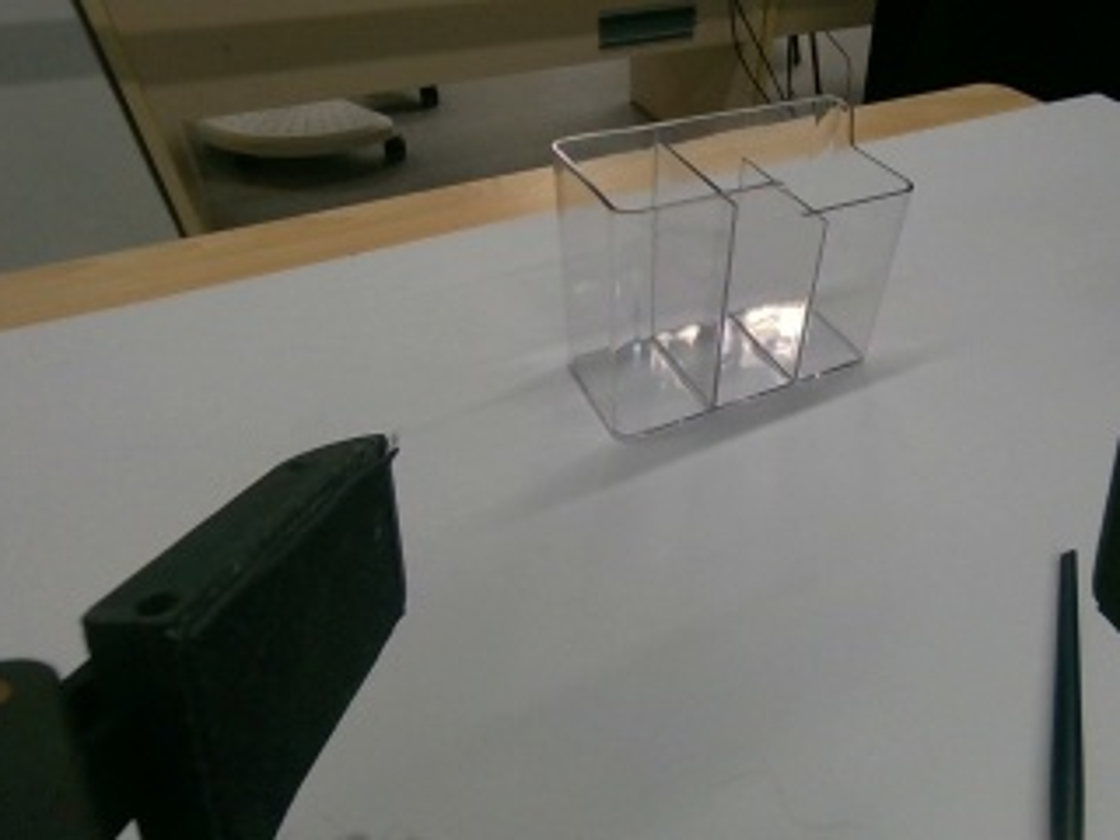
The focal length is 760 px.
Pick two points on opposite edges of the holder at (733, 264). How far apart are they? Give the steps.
Physical size ≈ 11.6 cm
Opposite edges: (713, 112), (759, 396)
Size in pixels = √((759 − 713)² + (396 − 112)²) = 288 px
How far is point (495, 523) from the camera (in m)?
0.273
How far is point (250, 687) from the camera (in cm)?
6.4
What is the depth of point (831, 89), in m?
2.032
